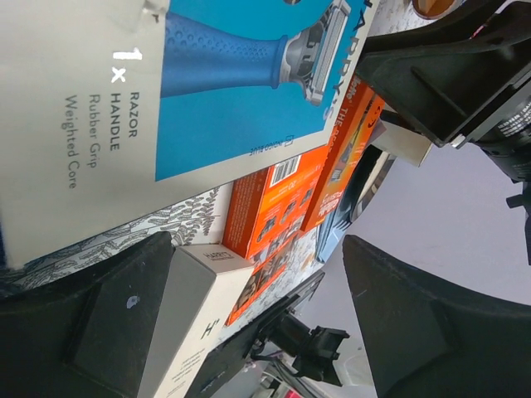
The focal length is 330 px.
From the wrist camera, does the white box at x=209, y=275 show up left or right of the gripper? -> Left!
